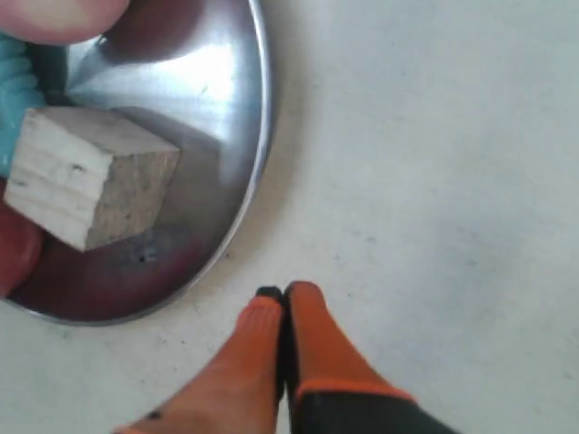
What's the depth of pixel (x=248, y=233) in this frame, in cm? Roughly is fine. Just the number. 22
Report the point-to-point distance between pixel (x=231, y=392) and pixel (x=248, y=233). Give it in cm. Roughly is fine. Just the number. 16
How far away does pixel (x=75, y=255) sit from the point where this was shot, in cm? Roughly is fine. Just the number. 26
